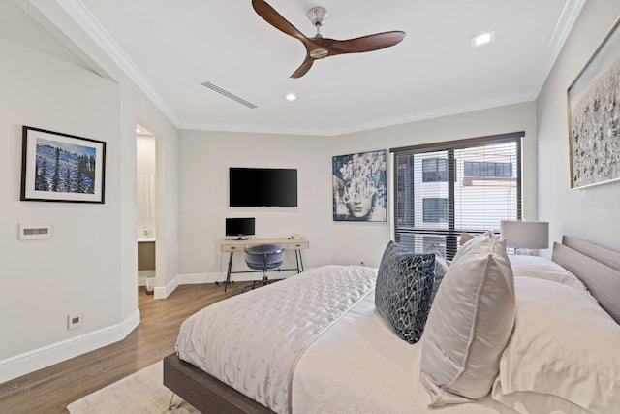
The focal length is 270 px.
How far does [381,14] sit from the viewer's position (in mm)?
2047

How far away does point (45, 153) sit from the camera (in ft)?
7.14

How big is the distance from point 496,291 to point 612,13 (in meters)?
1.73

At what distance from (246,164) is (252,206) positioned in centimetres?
73

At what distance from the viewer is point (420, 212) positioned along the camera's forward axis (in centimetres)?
419

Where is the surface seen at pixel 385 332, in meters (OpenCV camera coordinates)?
(0.37, 0.61, 1.34)

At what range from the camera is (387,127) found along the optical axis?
4414 millimetres

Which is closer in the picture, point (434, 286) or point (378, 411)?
point (378, 411)

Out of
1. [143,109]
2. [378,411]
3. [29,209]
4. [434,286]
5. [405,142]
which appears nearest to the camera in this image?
[378,411]

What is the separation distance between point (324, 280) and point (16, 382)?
2.31 metres

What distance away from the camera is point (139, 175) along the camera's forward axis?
4504mm

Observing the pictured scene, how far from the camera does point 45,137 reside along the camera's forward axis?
2.17m

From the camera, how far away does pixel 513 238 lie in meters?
2.38

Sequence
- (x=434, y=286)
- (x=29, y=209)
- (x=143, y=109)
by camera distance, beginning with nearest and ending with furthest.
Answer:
(x=434, y=286)
(x=29, y=209)
(x=143, y=109)

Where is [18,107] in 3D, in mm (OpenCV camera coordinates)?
(-2188, -750, 2053)

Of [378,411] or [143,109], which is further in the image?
[143,109]

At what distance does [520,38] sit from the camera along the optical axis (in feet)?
7.68

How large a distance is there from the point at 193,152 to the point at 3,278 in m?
2.93

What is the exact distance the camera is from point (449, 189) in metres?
3.98

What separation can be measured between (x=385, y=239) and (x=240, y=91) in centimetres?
305

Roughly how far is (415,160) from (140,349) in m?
4.13

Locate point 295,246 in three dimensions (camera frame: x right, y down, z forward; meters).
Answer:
(-0.23, 0.64, 4.39)

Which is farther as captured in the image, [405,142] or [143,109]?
[405,142]
